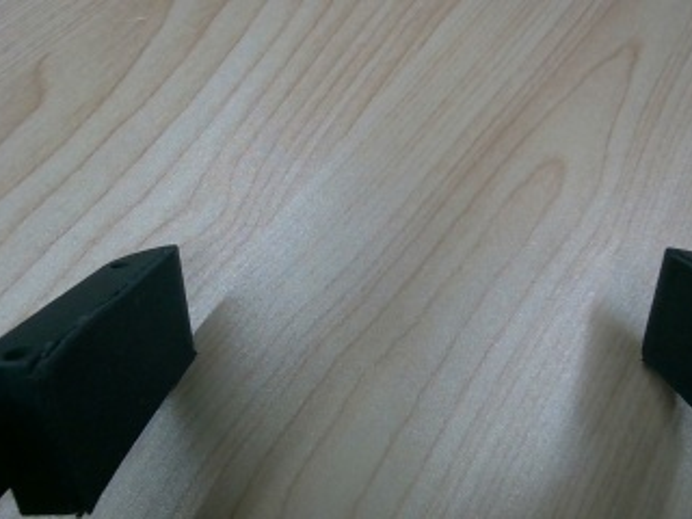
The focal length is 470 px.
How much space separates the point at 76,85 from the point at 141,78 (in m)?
0.017

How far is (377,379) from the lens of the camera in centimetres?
9.5

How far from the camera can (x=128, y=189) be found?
0.117m

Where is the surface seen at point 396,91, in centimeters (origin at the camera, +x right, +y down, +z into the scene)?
(1.4, -4.5, 12.5)

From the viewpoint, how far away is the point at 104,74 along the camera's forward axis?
0.133 m

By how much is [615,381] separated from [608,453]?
0.014m

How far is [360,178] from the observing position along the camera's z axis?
0.115m

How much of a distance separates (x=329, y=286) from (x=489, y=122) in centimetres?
6.0

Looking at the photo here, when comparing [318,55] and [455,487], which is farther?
[318,55]

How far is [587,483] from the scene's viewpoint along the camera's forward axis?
3.31 inches

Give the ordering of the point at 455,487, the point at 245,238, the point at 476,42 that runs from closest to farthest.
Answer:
1. the point at 455,487
2. the point at 245,238
3. the point at 476,42

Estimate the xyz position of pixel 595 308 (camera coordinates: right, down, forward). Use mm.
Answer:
(54, 11, 98)

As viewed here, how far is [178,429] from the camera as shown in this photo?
0.094 meters

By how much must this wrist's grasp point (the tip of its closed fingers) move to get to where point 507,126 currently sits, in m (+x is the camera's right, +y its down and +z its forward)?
(0.024, -0.042, 0.006)

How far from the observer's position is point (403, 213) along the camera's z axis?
0.361 ft

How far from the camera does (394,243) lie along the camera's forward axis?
0.351 feet

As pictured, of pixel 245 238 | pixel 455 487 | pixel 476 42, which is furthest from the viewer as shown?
pixel 476 42

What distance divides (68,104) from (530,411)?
137 mm

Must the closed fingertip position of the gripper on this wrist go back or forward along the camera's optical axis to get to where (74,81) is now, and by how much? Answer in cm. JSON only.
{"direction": "forward", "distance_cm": 2.0}

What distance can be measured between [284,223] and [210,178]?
2.3 cm

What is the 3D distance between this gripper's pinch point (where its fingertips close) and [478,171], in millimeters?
33

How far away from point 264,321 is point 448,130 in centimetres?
6.6

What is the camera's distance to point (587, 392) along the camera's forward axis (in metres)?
0.091

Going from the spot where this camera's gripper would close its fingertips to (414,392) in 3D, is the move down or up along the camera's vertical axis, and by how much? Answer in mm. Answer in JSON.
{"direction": "down", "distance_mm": 19}

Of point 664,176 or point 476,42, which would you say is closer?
point 664,176

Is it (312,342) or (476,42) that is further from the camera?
(476,42)

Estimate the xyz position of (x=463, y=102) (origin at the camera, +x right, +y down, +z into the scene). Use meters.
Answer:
(0.031, -0.042, 0.122)
